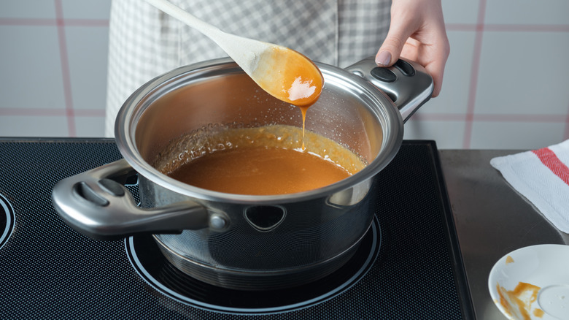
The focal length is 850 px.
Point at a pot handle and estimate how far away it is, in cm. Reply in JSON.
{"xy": [119, 206], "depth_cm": 57.5}
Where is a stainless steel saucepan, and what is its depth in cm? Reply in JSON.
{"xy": [245, 218], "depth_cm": 58.4}
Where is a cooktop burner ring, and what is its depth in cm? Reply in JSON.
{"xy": [247, 299], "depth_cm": 63.7}
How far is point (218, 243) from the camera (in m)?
0.608
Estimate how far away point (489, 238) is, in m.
0.737
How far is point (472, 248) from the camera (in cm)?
72.7
